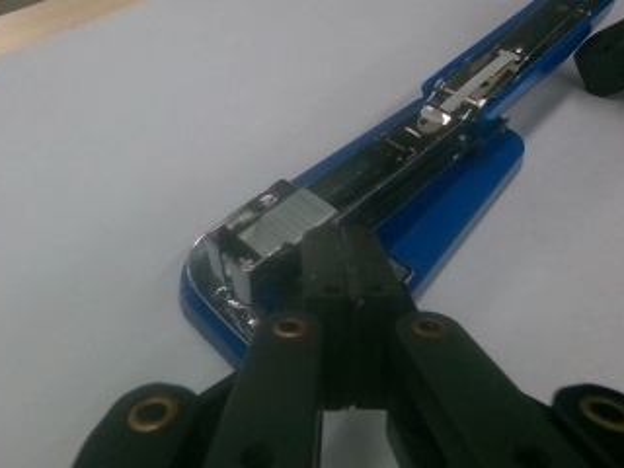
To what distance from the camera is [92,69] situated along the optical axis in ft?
0.674

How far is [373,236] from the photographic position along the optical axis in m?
0.092

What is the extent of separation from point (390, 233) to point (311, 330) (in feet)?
0.214

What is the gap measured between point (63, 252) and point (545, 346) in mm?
153

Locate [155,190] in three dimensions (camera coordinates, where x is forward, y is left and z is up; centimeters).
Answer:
(15.6, 5.9, 1.7)

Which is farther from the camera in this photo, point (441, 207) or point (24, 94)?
point (24, 94)

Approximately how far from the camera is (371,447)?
0.105 meters

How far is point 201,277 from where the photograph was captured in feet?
0.373

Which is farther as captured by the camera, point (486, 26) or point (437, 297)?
point (486, 26)

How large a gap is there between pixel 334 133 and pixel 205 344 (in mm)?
102

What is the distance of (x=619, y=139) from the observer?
180 mm

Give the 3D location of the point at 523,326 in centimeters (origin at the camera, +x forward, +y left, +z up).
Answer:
(12.6, -6.2, -2.7)

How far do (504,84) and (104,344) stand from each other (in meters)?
0.154

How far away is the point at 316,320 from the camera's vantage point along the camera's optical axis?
0.234ft

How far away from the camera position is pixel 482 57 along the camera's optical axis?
0.156 meters

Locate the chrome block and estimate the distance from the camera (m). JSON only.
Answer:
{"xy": [277, 229], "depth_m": 0.089}

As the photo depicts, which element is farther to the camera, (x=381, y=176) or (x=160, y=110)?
(x=160, y=110)

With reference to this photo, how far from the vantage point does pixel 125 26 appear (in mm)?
232

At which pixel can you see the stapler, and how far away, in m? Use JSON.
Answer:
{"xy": [389, 186], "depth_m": 0.121}
